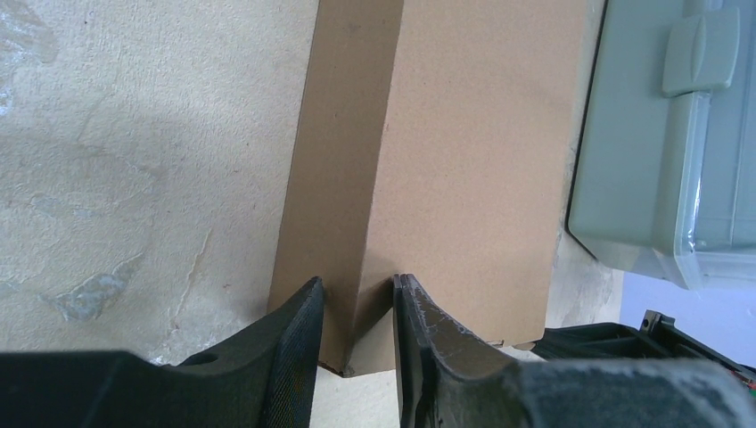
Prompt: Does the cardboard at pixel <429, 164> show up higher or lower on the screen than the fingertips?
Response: higher

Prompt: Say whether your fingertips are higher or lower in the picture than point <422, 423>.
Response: higher

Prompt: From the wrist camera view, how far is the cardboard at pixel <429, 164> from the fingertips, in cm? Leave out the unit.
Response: 5.3

